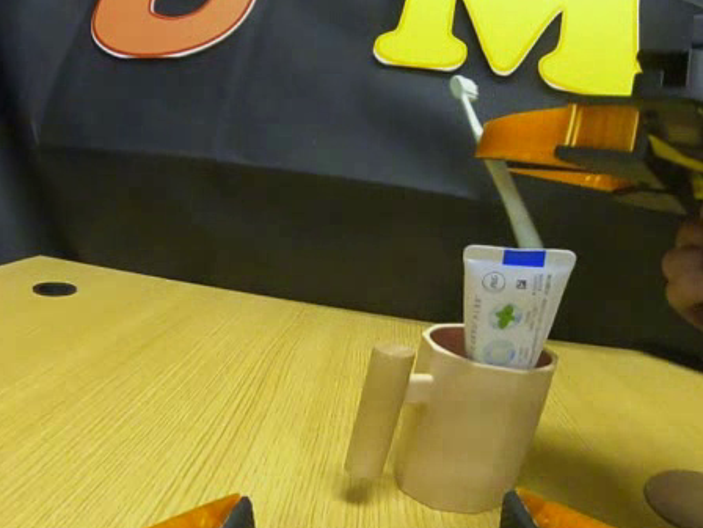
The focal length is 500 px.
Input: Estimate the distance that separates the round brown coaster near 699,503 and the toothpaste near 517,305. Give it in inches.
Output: 8.6 inches.
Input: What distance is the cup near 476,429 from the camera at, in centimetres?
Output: 22.3 centimetres.
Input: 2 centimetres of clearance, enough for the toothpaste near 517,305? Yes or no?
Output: No.
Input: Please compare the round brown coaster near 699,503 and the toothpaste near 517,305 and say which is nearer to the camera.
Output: The toothpaste.
